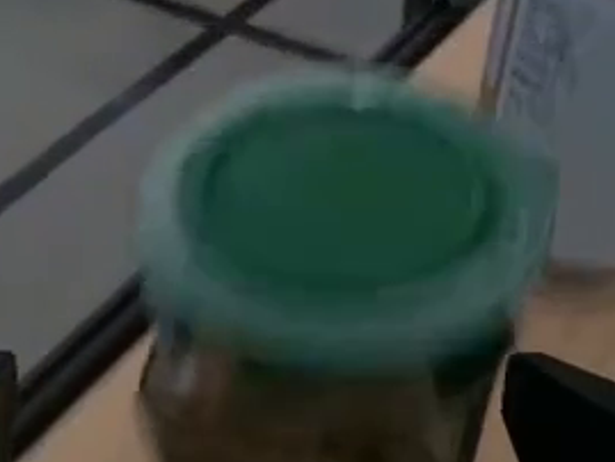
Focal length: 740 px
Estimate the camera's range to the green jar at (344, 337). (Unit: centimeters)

7.3 centimetres from the camera.

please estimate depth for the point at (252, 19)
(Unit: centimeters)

Depth: 207.9 centimetres.

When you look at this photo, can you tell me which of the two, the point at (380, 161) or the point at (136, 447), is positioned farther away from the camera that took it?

The point at (136, 447).

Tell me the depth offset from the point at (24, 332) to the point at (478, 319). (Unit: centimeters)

About -124.9 centimetres.

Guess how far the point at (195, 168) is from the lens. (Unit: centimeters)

Around 8.5 centimetres.

